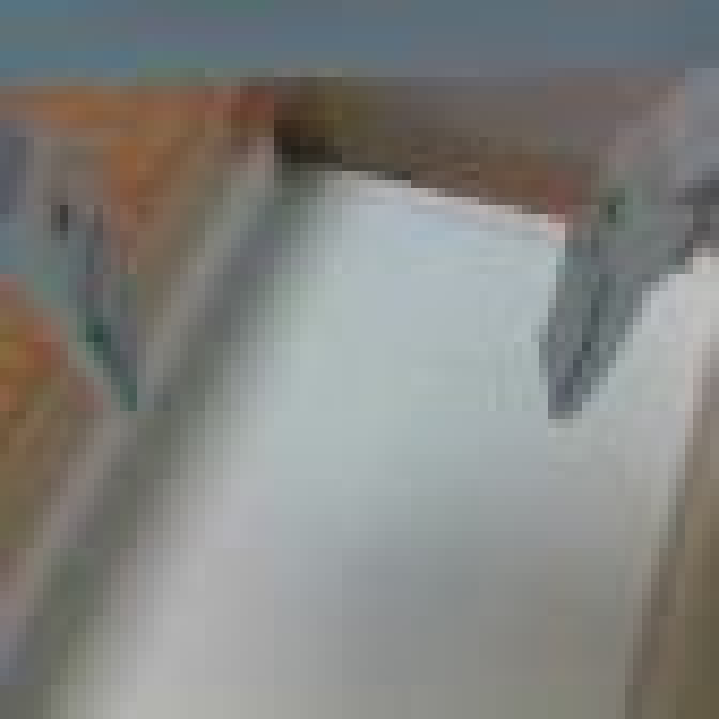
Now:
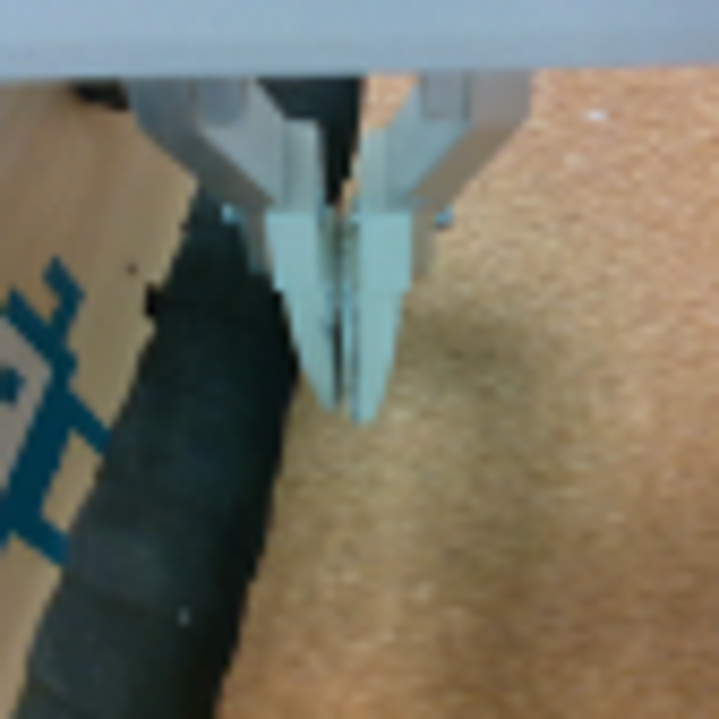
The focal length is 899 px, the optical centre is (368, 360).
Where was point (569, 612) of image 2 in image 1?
out of view
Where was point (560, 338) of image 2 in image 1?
out of view
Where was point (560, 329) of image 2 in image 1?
out of view
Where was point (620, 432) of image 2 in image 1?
out of view
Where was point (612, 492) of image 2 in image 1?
out of view
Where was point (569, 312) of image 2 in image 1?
out of view
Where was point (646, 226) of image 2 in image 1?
out of view
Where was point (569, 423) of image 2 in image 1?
out of view
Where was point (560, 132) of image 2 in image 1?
out of view
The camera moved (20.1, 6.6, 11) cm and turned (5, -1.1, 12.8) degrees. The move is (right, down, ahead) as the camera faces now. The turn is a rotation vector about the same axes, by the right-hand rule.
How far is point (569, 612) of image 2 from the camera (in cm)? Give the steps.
Match in image 1: out of view, so can't triangulate
Estimated depth ~ 28.6 cm
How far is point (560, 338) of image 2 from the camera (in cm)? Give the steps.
Match in image 1: out of view, so can't triangulate
Estimated depth ~ 34.1 cm
